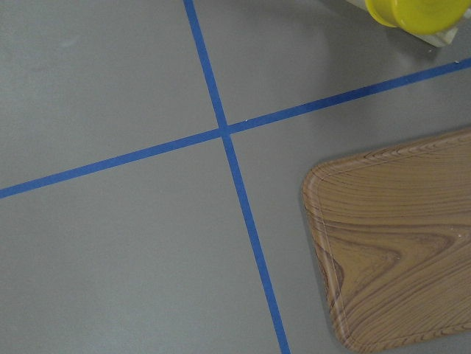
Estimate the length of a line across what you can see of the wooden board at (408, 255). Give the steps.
Actual size ≈ 21.4 cm
Edge pixels: (383, 149), (428, 339)
Size in the image = √((428 - 383)² + (339 - 149)²) = 195 px
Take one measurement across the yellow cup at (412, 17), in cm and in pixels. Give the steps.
Actual size ≈ 7.9 cm
Edge pixels: (373, 17), (461, 17)
Size in the image = 461 - 373 = 88 px
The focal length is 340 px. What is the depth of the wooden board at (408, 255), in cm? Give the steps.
Depth = focal length · actual size / size in the image = 340 · 21.4 / 195 = 37.3 cm
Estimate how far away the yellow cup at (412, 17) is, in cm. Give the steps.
Depth = focal length · actual size / size in the image = 340 · 7.9 / 88 = 30.5 cm
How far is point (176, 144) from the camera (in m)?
0.386
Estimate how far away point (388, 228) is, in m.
0.368
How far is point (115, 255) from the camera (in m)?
0.395
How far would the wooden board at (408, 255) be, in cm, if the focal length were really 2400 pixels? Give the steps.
Depth = focal length · actual size / size in the image = 2400 · 21.4 / 195 = 263.4 cm
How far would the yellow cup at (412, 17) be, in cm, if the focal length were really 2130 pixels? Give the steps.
Depth = focal length · actual size / size in the image = 2130 · 7.9 / 88 = 191.2 cm
